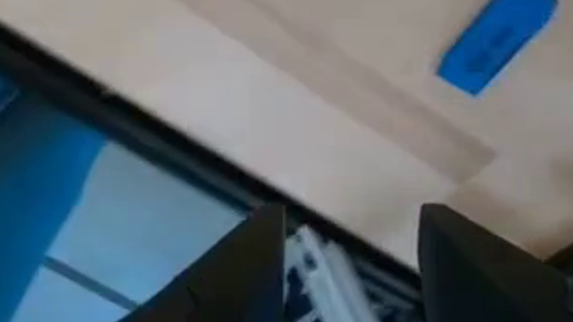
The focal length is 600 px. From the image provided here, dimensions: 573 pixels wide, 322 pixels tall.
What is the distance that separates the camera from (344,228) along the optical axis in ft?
1.077

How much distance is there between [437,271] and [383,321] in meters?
0.270

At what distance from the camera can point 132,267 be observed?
1762 millimetres

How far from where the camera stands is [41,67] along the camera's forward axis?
300 millimetres

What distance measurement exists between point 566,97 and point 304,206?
14.2 centimetres

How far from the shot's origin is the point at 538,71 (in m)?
0.238

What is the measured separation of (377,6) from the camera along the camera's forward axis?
23.6cm

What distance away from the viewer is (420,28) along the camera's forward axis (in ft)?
0.780

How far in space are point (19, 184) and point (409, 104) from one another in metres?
0.628

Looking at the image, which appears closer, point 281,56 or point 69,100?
point 281,56

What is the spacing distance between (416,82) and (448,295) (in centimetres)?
17.2

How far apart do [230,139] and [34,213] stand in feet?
1.794

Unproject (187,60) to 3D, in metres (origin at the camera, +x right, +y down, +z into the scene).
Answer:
(-0.045, -0.047, 0.278)

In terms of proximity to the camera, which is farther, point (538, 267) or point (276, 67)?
point (276, 67)

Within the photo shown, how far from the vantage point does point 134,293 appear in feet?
6.066

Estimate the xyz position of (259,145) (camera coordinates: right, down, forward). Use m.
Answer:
(-0.013, -0.008, 0.302)

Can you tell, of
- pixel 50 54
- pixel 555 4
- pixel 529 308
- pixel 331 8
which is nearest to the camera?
pixel 529 308

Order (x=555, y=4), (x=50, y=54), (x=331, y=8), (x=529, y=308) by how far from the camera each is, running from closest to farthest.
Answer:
(x=529, y=308), (x=555, y=4), (x=331, y=8), (x=50, y=54)

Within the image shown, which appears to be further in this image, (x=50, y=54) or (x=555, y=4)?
(x=50, y=54)

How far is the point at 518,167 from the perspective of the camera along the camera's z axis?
0.272 meters

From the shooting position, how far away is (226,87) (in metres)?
0.283

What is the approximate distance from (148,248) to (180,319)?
1.677 meters

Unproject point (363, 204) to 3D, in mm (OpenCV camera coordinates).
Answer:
(40, 22, 313)
